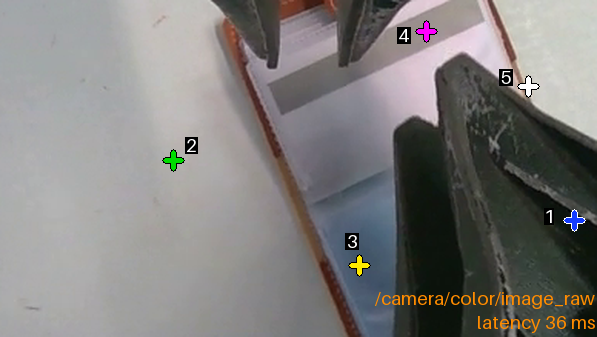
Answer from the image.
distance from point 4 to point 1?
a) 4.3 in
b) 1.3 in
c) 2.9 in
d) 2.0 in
a) 4.3 in
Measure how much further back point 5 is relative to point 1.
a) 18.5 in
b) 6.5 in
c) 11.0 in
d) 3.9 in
d) 3.9 in
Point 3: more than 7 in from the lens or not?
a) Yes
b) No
a) Yes
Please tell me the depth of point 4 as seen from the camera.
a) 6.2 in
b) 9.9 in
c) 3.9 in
b) 9.9 in
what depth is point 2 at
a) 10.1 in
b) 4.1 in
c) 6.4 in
a) 10.1 in
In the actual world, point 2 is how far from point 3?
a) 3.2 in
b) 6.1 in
a) 3.2 in
